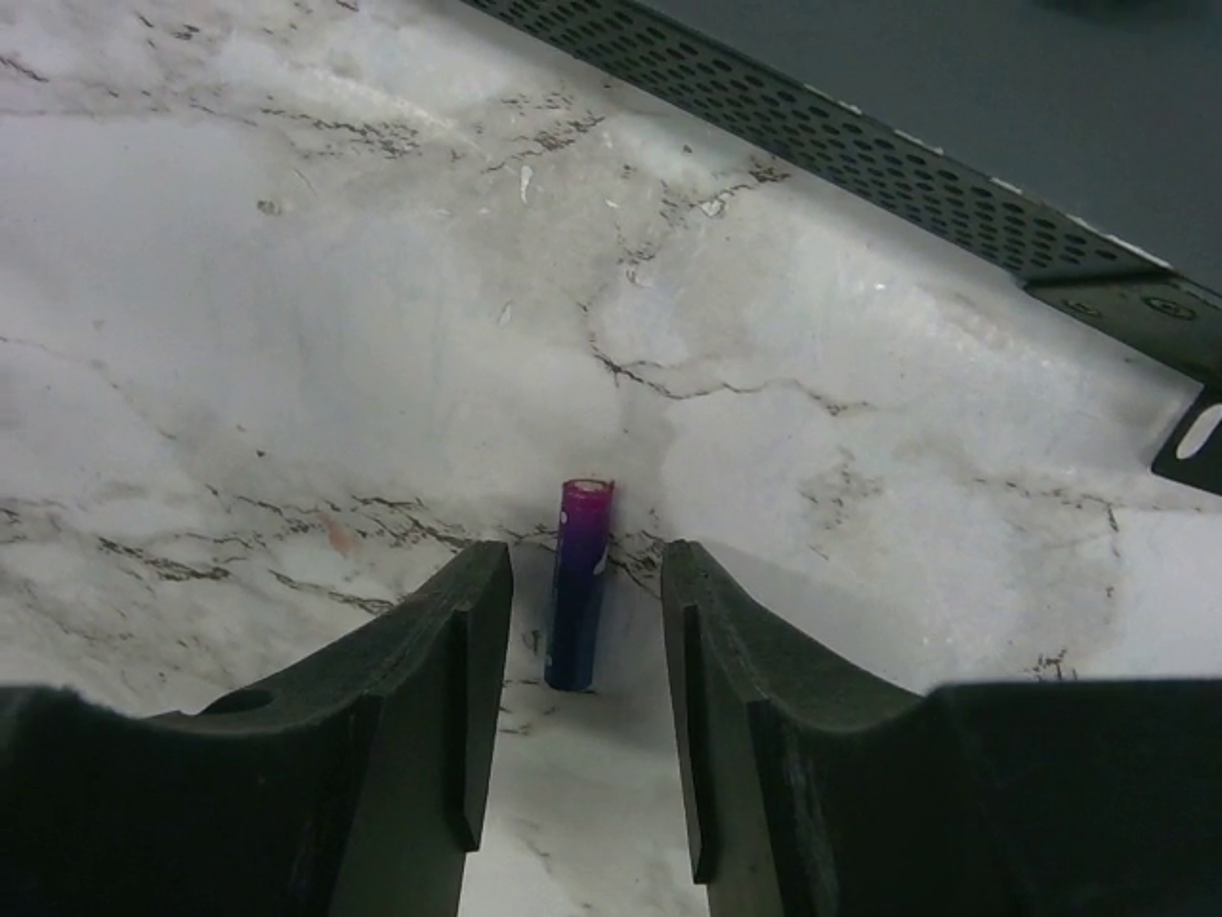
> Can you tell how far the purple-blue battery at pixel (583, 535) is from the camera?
It's roughly 150 millimeters from the lens.
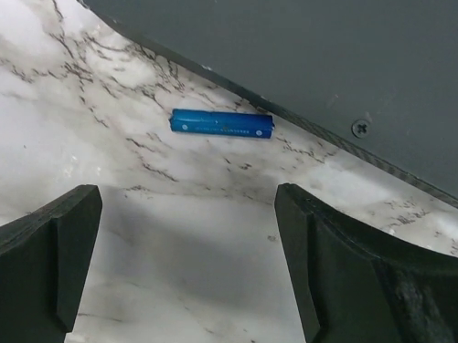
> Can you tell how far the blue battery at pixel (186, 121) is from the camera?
It's roughly 150 millimeters from the lens.
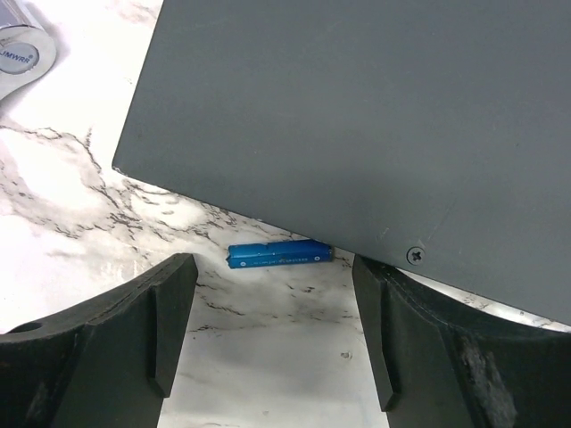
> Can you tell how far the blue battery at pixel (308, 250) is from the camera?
It's roughly 147 millimeters from the lens.
